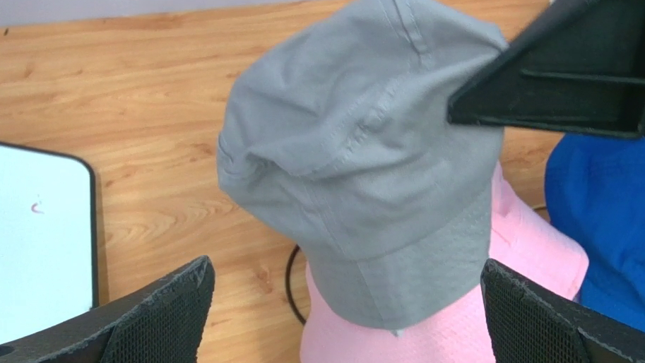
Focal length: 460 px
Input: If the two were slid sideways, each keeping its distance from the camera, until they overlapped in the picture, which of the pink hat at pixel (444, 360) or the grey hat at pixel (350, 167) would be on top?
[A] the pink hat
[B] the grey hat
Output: B
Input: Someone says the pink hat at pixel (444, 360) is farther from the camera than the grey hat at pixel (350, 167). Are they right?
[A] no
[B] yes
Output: B
